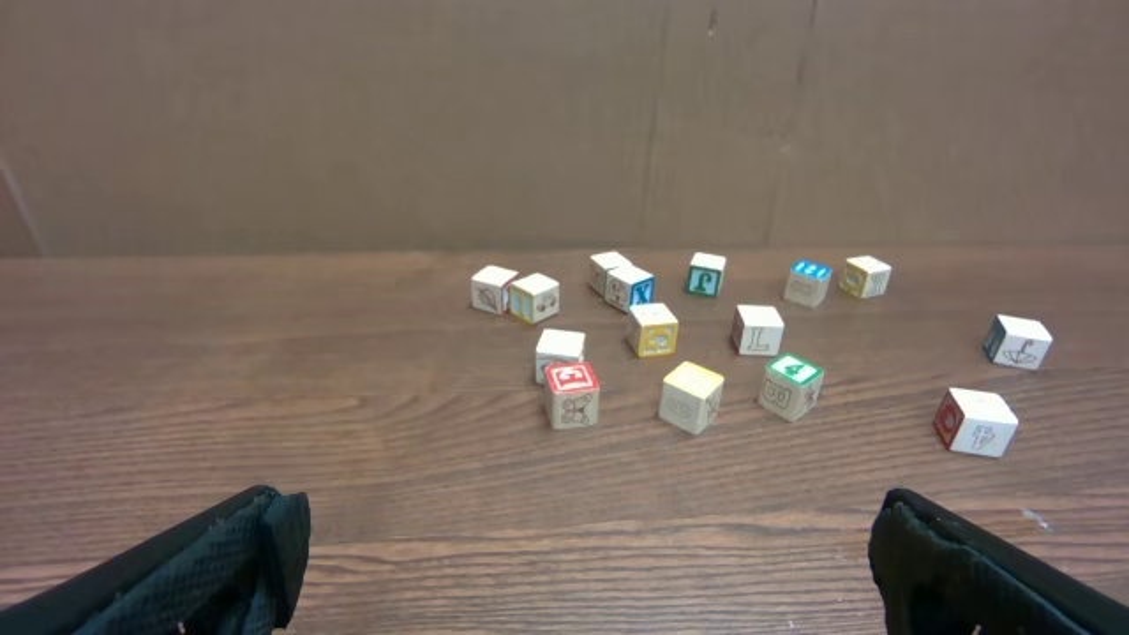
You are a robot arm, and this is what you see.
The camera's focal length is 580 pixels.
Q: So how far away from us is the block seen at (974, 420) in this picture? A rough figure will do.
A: It's roughly 350 mm from the lens.
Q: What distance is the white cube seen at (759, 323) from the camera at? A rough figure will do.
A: Maybe 441 mm.
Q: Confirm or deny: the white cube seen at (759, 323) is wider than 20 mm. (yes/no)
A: yes
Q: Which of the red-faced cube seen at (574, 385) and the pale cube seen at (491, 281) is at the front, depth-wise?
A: The red-faced cube.
